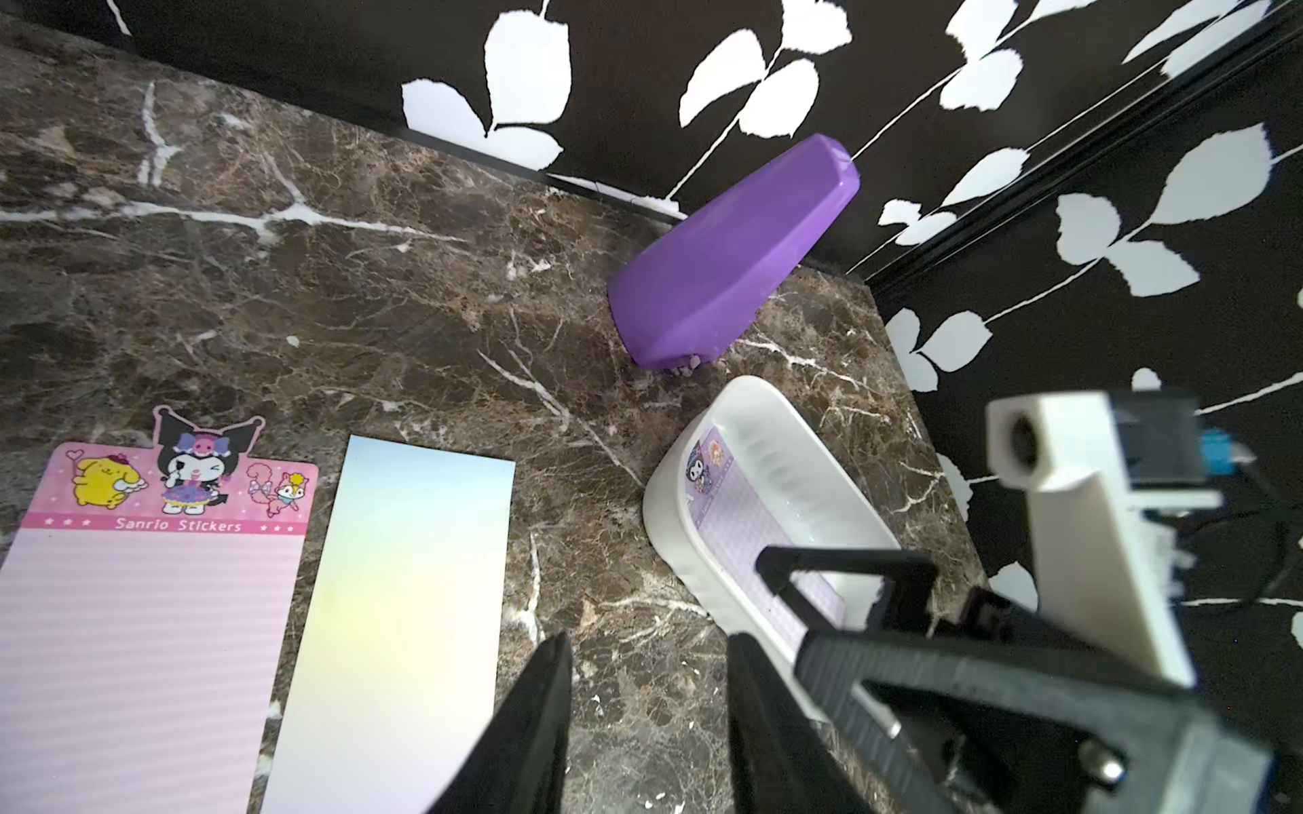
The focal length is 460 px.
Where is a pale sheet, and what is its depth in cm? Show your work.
Pixel: (403, 599)
Edges: (306, 619), (496, 662)
Size in pixels = √((496 − 306)² + (662 − 619)²) = 195 px
Real size ≈ 9.7 cm
Distance from the camera = focal length × real size / size in pixels = 460 × 9.7 / 195 = 22.9 cm
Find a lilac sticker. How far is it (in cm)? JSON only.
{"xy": [740, 507], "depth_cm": 39.8}
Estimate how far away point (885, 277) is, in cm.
78.3
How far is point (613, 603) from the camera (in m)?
0.309
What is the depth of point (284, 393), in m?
0.249
